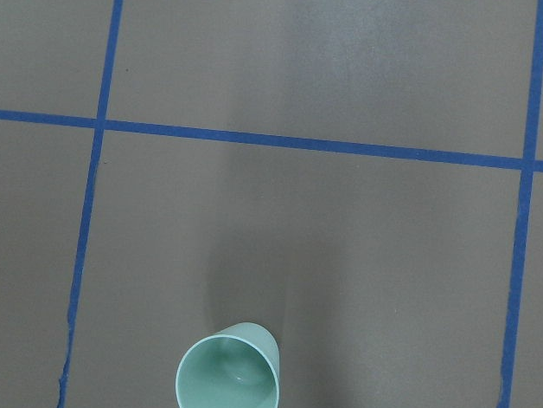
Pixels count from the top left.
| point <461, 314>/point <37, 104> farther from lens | Point <37, 104>. |
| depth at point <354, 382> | 35.7 centimeters. |
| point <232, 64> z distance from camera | 38.6 centimeters. |
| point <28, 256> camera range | 40.6 centimeters. |
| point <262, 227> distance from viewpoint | 37.5 centimeters. |
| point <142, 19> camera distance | 40.1 centimeters. |
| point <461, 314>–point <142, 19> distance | 41.2 centimeters. |
